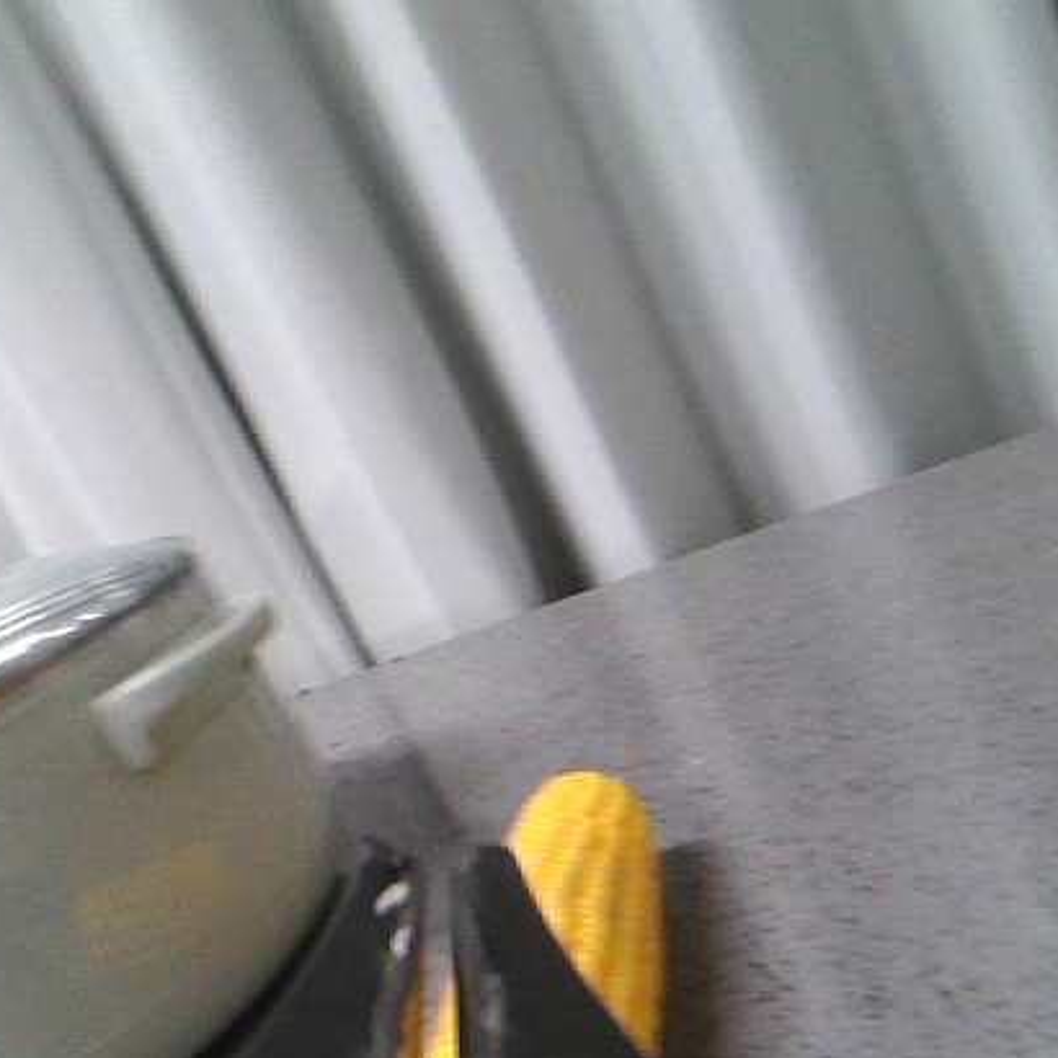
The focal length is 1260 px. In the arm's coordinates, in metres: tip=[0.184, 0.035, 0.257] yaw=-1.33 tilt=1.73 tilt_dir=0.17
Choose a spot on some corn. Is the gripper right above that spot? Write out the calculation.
Corn: at (599, 891)
Spot straight below the gripper: below the image
Error right in the image ~ 0.007 m
Error up in the image ~ 0.186 m
Image right, in the arm's axes = (cos(yaw), sin(yaw)) = (cos(-1.33), sin(-1.33)) = (0.238, -0.971)
Image up, in the arm's axes = (-sin(yaw), cos(yaw)) = (0.971, 0.238)
Move = error right * image right + error up * image up = 0.007 * (0.238, -0.971) + 0.186 * (0.971, 0.238) = (0.182, 0.037) m
New position = tip + move = (0.184, 0.035) + (0.182, 0.037) = (0.366, 0.072) m
Distance to move = sqrt(0.182**2 + 0.037**2) = 0.186 m
Lined up (within 0.02 m)? 0.186 >= 0.02, so no
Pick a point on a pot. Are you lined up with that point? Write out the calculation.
Pot: at (34, 855)
Spot straight below the gripper: below the image
Error right in the image ~ -0.134 m
Error up in the image ~ 0.226 m
Image right, in the arm's axes = (cos(yaw), sin(yaw)) = (cos(-1.33), sin(-1.33)) = (0.238, -0.971)
Image up, in the arm's axes = (-sin(yaw), cos(yaw)) = (0.971, 0.238)
Move = error right * image right + error up * image up = -0.134 * (0.238, -0.971) + 0.226 * (0.971, 0.238) = (0.188, 0.184) m
New position = tip + move = (0.184, 0.035) + (0.188, 0.184) = (0.372, 0.219) m
Distance to move = sqrt(0.188**2 + 0.184**2) = 0.263 m
Lined up (within 0.02 m)? 0.263 >= 0.02, so no
